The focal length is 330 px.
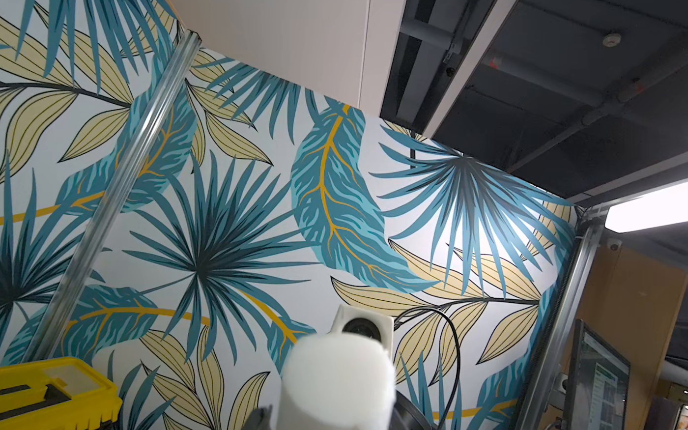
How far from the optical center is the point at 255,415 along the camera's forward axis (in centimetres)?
8.3

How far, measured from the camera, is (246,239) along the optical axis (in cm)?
75.2

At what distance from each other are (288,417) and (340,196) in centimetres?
71.1

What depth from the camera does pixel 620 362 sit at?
2.358 feet

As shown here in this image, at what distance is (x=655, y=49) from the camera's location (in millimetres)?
2766

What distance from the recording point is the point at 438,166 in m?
0.784

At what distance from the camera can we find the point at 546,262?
765 millimetres

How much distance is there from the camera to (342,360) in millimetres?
67

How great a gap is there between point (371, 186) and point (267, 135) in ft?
0.904

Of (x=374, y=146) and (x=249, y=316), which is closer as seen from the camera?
(x=249, y=316)

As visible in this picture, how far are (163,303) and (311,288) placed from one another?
345 millimetres

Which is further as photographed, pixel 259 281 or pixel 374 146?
pixel 374 146

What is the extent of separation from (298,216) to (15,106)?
0.523 metres

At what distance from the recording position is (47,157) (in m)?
0.584

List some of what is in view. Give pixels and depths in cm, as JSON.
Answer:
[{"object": "monitor", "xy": [596, 399], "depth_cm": 61.9}]

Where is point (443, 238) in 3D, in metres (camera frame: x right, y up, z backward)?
(0.221, -0.052, -0.760)

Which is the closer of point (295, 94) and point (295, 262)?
point (295, 262)

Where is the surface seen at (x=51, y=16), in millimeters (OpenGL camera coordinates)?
(-478, 303, -522)
